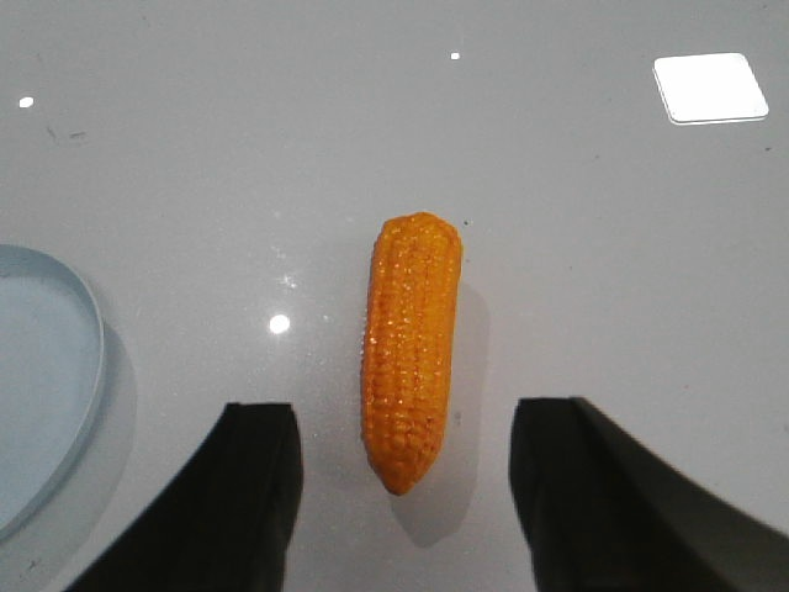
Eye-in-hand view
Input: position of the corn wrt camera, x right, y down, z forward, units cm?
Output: (1.1, -0.5, 28.7)
